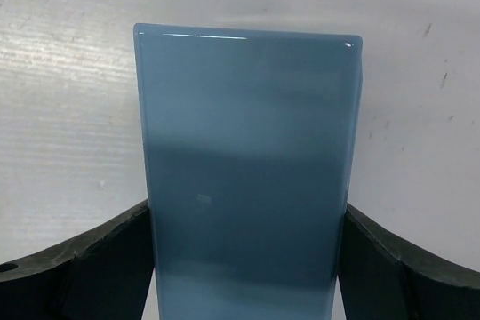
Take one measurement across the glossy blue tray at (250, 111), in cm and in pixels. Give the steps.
Physical size ≈ 7.2 cm
Edge pixels: (149, 201), (346, 201)
Size in the image = 346 - 149 = 197 px
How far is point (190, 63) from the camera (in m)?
0.111
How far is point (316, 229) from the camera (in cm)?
12.9
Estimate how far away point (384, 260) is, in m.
0.085
